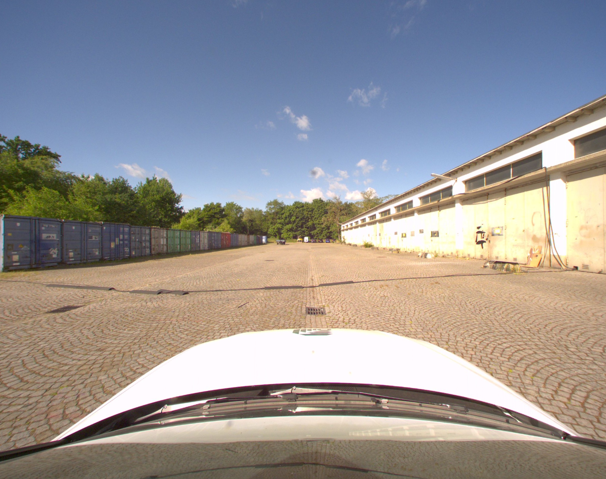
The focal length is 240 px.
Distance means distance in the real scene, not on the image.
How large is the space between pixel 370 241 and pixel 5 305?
31261mm

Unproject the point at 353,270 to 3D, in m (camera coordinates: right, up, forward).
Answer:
(2.39, -1.41, 10.96)

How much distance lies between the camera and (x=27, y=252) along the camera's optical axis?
11798 millimetres

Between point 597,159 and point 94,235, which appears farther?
point 94,235

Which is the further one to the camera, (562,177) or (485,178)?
(485,178)

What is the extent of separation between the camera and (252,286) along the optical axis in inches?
297

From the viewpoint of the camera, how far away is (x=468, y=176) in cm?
1395

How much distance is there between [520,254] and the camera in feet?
35.0

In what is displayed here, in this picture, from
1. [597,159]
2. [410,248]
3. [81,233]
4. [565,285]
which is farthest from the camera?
[410,248]

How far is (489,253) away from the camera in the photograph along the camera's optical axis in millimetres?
12571

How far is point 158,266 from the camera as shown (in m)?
13.3

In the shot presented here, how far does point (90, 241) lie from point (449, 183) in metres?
23.6

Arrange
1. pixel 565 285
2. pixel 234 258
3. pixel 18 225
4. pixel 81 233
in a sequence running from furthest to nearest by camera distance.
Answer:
pixel 234 258 → pixel 81 233 → pixel 18 225 → pixel 565 285

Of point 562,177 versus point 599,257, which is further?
point 562,177

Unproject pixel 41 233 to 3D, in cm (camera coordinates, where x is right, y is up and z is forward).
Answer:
(-1332, 32, 1241)

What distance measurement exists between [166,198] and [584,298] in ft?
199

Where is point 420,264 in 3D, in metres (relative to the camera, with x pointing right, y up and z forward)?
(5.90, -1.26, 11.68)

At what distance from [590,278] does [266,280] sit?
10272 mm

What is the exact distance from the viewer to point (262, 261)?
52.5ft

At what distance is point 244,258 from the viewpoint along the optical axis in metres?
19.4

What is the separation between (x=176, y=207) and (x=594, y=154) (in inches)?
2507

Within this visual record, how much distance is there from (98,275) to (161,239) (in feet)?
43.7

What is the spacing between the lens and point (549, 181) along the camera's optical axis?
9164 mm
